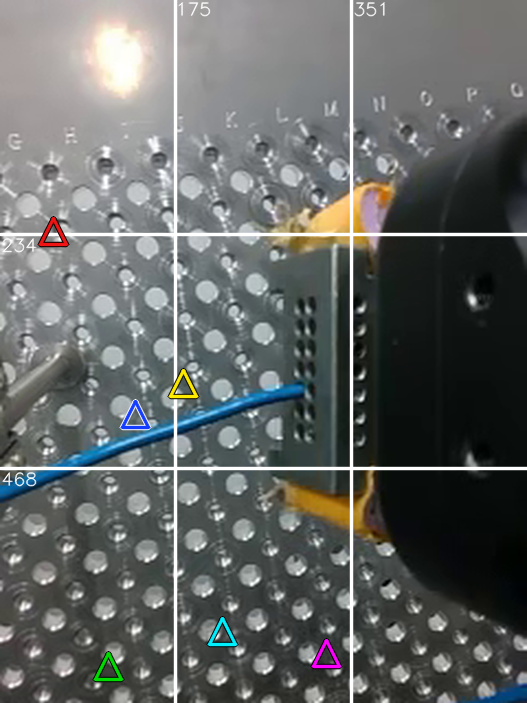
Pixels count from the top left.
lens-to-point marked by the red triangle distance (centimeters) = 25.0
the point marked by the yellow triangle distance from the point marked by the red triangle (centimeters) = 7.5
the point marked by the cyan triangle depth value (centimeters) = 27.7
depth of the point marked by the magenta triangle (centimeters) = 28.6
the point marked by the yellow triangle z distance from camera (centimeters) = 26.4
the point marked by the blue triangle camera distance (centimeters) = 26.2
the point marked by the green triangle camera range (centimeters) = 26.9
